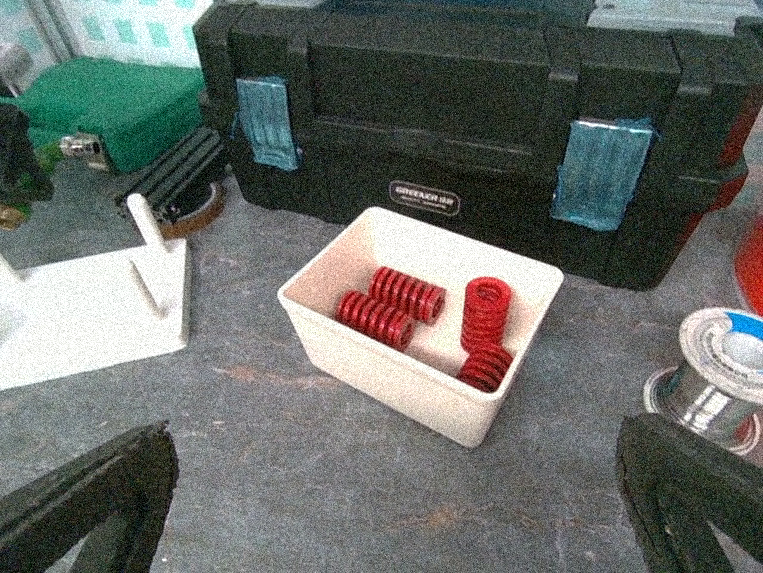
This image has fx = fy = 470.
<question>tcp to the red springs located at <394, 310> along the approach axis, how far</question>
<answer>20.6 cm</answer>
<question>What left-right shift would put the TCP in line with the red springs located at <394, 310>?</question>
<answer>right by 0.6 cm</answer>
